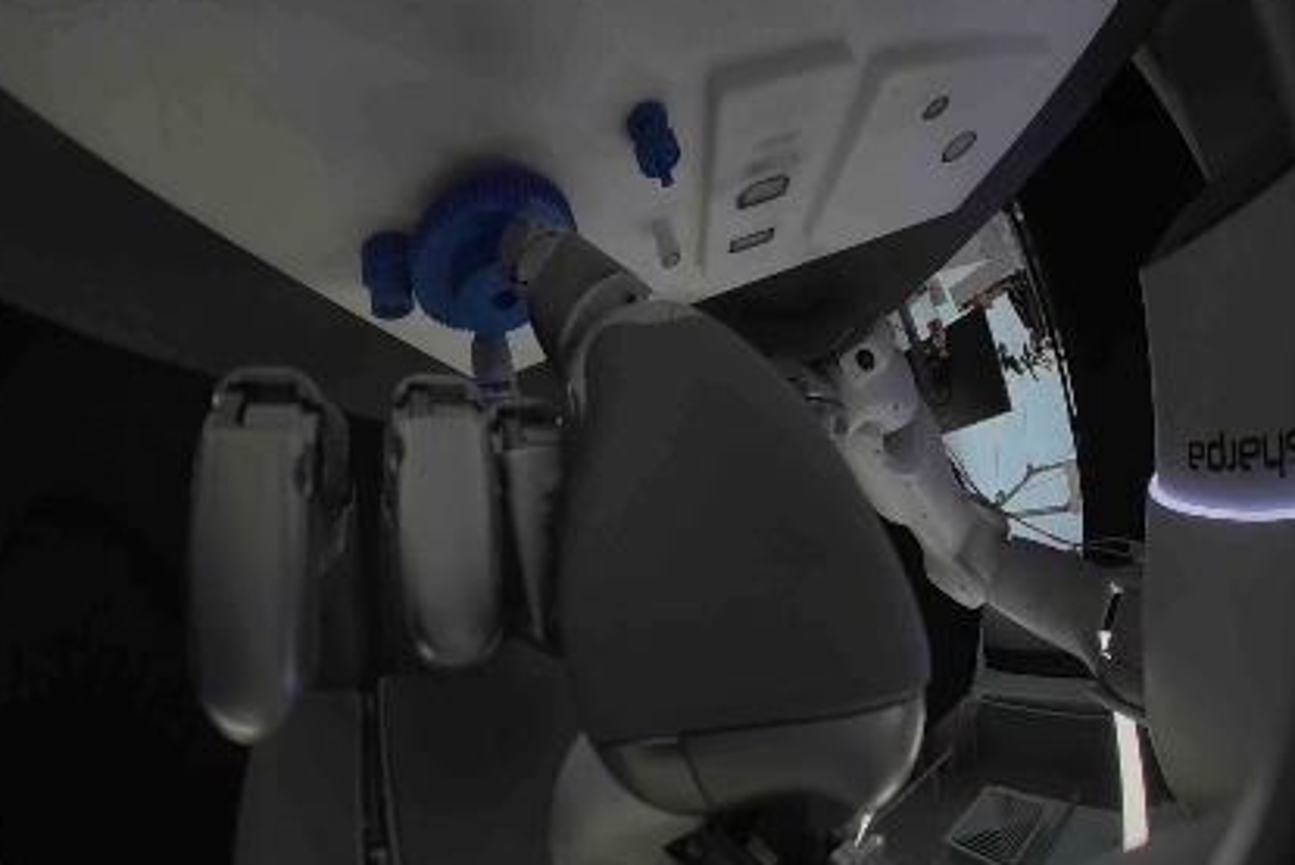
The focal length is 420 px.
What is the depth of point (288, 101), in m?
0.080
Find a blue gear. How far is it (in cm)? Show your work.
Location: (454, 251)
Opposite edges: (446, 322), (525, 169)
Apparent span = √((525 − 446)² + (322 − 169)²) = 172 px
Real span ≈ 5.9 cm
Depth = focal length × real span / apparent span = 420 × 5.9 / 172 = 14.4 cm
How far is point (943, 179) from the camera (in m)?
0.187
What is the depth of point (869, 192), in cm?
18.7
